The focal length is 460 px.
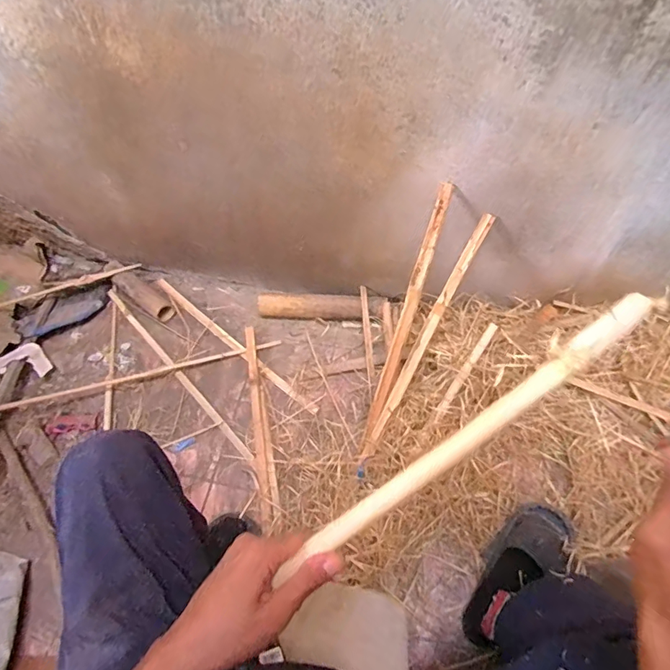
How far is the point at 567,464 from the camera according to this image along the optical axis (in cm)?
99.8

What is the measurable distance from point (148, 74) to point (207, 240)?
1.472 feet

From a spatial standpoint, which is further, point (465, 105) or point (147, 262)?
point (147, 262)

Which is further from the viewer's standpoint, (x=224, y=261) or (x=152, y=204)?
(x=224, y=261)

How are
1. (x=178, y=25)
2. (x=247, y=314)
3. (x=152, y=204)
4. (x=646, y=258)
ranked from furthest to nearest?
(x=247, y=314)
(x=152, y=204)
(x=646, y=258)
(x=178, y=25)

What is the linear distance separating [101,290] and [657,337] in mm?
1400

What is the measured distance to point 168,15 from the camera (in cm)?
72.5

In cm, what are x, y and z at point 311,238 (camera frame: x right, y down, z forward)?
(-5.6, -23.2, 110.1)

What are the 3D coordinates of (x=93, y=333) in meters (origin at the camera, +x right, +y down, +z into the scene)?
(-0.654, -0.003, 1.236)

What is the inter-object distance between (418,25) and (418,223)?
387 mm

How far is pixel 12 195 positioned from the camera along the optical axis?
1199 mm

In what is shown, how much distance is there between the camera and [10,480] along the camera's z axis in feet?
3.377

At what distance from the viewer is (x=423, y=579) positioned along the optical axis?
894 mm

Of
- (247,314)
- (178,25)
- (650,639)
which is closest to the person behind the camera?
(650,639)

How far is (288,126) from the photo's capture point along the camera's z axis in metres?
0.851

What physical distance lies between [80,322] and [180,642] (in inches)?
43.83

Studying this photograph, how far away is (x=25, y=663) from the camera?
0.844m

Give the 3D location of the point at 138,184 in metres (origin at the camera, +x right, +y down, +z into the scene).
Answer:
(-0.452, -0.346, 1.051)

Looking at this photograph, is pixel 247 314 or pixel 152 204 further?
pixel 247 314

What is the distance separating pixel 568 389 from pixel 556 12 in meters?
0.729

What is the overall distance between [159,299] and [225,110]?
612 millimetres

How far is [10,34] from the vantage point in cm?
81.0

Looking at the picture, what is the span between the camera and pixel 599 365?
103.0cm
